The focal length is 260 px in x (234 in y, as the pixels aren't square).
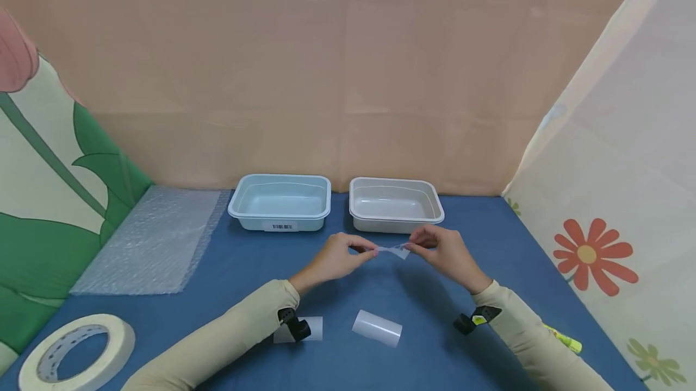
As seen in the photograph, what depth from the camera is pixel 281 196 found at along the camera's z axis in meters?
0.640

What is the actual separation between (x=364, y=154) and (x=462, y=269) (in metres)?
0.371

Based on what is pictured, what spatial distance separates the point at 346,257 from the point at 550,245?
0.533 metres

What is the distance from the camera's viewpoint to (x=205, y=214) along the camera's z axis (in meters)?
0.645

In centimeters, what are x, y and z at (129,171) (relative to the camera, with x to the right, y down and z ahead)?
(-54.3, -6.4, 62.6)

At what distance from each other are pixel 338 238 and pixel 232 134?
1.259ft

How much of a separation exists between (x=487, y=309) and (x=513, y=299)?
0.136 ft

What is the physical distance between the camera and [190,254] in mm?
555

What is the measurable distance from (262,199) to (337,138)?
24.7cm

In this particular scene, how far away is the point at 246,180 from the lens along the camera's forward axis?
2.086 feet

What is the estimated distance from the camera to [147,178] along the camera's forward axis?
2.275ft

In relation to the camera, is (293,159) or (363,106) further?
(293,159)

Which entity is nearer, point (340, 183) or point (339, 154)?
point (339, 154)

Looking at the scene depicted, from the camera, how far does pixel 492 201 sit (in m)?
0.800

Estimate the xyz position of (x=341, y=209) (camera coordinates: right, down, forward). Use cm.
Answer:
(-3.2, 4.4, 72.0)

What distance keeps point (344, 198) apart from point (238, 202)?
11.27 inches

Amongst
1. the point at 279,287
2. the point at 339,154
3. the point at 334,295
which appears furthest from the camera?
the point at 339,154

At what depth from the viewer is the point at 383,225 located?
1.981ft

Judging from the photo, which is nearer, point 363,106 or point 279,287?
point 279,287

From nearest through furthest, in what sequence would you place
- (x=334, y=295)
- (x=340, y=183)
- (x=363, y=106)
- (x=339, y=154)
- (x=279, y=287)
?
1. (x=279, y=287)
2. (x=334, y=295)
3. (x=363, y=106)
4. (x=339, y=154)
5. (x=340, y=183)

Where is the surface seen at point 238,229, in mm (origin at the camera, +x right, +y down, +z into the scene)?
(-273, 91, 616)

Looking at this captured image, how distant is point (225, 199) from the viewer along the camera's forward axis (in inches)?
27.24

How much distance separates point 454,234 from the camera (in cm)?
44.3
